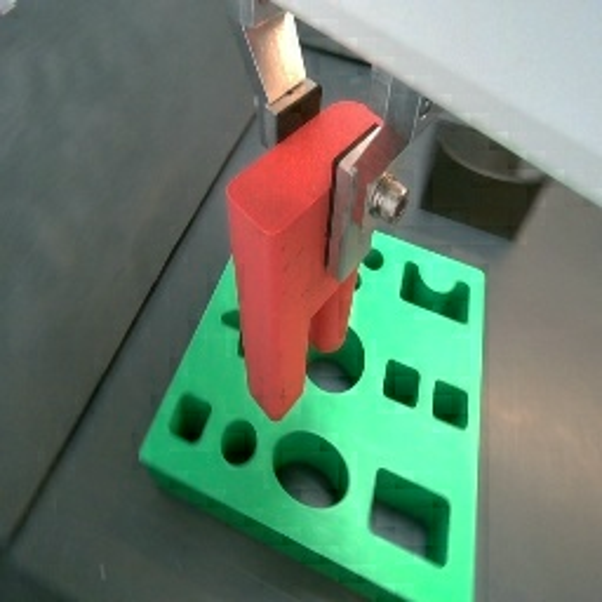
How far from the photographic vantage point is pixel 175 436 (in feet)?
0.876

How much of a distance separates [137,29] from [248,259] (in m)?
0.384

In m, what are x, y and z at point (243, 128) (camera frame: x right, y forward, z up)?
(-0.071, 0.517, 0.185)

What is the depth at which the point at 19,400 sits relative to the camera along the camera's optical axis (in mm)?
282

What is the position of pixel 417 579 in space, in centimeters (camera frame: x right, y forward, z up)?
(7.8, 23.0, -13.1)

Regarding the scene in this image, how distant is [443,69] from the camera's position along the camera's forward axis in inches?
2.60

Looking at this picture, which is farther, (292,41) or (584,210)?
(584,210)

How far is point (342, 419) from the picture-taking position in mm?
277

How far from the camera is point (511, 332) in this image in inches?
15.01

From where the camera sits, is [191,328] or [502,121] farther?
[191,328]

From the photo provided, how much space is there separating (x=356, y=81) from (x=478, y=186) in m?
0.270

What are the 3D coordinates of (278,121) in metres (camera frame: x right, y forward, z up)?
(-0.005, 0.126, 0.047)

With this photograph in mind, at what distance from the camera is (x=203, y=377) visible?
288 mm

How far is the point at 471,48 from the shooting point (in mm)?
62

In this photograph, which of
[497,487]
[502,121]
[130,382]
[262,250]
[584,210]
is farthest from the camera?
[584,210]

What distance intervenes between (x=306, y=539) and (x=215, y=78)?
43.1 cm

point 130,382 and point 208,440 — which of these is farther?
point 130,382

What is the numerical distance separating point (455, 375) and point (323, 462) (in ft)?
0.391

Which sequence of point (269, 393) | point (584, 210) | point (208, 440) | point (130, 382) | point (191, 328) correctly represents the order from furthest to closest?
point (584, 210)
point (191, 328)
point (130, 382)
point (208, 440)
point (269, 393)

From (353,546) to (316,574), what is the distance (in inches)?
2.08

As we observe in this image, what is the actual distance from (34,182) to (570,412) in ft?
1.652

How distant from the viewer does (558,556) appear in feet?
0.936

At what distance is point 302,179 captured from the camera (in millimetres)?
121
